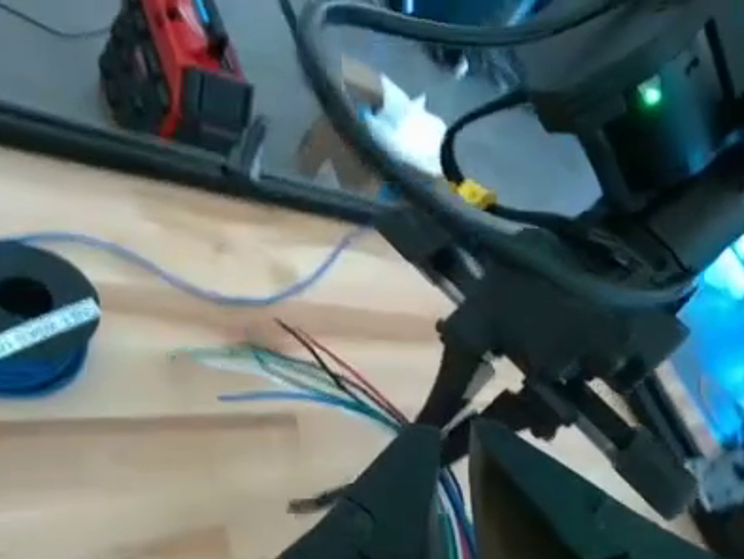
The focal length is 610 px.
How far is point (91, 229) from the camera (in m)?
0.372
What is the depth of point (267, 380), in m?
0.394
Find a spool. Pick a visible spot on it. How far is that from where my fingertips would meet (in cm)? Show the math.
Where the fingertips would meet: pixel (463, 451), depth: about 11.0 cm
Spool: pixel (14, 314), depth: about 28.4 cm
Forward = object depth - fingertip depth = 28.4 - 11.0 = 17.4 cm
Right of the fingertips: about -19.4 cm
Down from the fingertips: about -3.3 cm
Straight-line distance = sqrt(forward^2 + right^2 + down^2) = sqrt(17.4^2 + (-19.4)^2 + (-3.3)^2) = 26.3 cm
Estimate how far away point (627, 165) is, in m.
0.234
